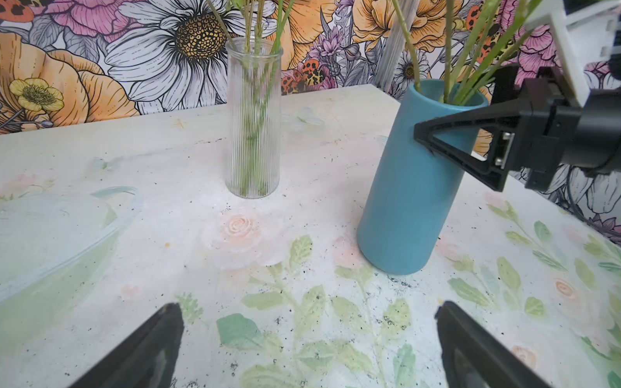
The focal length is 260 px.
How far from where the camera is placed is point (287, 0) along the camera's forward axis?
545 mm

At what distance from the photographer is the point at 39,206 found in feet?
1.112

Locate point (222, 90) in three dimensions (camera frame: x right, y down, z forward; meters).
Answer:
(-0.206, -0.229, 0.596)

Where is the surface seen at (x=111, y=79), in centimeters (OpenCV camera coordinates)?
(-37.0, -20.0, 47.1)

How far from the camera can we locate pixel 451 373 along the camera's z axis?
0.304 feet

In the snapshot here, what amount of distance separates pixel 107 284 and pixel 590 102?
1.501ft

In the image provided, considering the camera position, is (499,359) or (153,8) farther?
(153,8)

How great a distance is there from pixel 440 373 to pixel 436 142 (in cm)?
22.4

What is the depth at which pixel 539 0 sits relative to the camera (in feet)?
0.523

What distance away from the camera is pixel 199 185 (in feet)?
1.343

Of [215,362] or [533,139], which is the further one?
[215,362]

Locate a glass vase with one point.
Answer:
[254,118]

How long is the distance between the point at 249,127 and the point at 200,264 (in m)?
0.171

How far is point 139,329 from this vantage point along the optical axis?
83 mm

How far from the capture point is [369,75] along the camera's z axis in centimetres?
83.2

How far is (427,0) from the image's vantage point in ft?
2.224

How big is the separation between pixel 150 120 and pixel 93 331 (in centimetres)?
36.6
